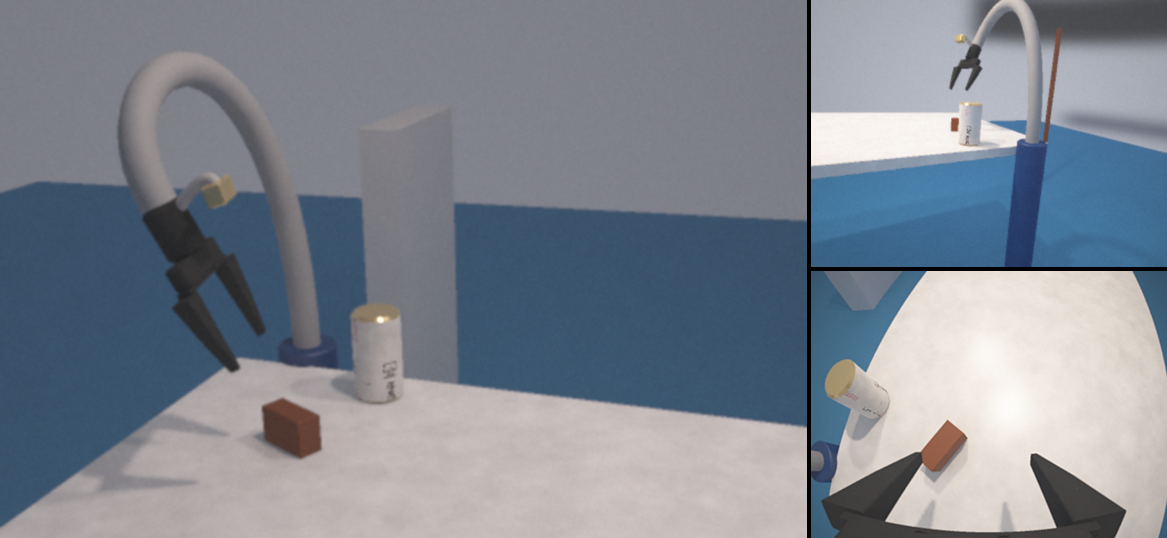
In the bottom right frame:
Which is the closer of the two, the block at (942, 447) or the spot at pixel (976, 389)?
block at (942, 447)
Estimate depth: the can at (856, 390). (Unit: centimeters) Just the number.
24.4
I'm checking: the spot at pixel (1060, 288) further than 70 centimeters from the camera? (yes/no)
no
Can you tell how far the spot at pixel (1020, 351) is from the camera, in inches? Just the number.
14.8
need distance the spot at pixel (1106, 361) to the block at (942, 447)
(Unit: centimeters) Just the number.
37.3
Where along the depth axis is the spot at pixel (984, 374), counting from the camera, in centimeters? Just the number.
36.0
